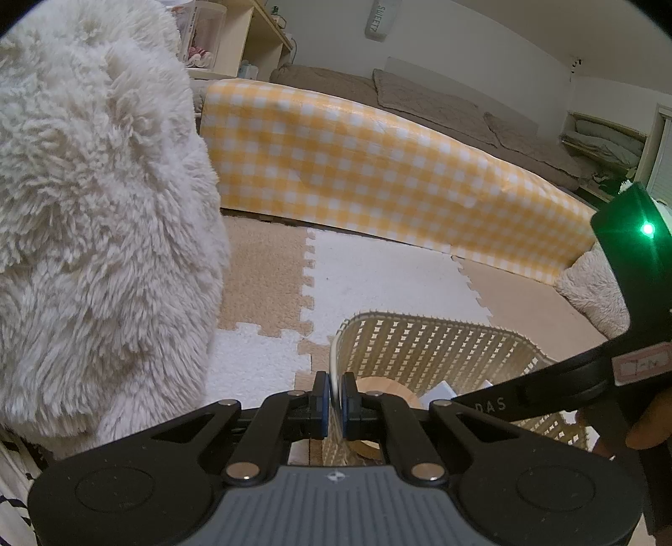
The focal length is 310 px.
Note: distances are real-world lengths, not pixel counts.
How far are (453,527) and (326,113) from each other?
0.518 meters

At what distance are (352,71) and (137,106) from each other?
187.7 centimetres

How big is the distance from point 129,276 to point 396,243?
1.648 feet

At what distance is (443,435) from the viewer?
80mm

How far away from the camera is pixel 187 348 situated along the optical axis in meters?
0.191

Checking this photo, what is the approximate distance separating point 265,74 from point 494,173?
1.289m

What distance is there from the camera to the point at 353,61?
1.434 meters

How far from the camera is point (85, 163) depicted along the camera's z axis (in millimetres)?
96

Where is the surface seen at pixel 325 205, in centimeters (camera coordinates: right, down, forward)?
(-1.6, -17.8, 53.3)

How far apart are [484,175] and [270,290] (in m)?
0.419

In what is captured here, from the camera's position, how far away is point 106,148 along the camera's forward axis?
108 millimetres

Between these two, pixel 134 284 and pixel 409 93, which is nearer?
pixel 134 284

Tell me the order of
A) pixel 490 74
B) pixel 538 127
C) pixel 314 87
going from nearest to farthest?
pixel 314 87 → pixel 490 74 → pixel 538 127

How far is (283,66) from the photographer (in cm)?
125.5

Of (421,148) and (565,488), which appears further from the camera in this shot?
(421,148)

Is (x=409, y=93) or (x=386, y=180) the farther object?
(x=409, y=93)

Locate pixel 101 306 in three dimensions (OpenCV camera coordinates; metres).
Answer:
(-0.111, 0.000, 0.119)

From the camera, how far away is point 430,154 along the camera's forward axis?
1.519 feet

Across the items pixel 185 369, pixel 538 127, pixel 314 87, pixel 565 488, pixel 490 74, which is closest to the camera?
pixel 565 488

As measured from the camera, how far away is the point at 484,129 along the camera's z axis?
144.1 cm

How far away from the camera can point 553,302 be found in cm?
56.7

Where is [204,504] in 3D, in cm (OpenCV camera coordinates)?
(-2.4, 3.7, 4.6)

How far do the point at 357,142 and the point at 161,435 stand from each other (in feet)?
1.623
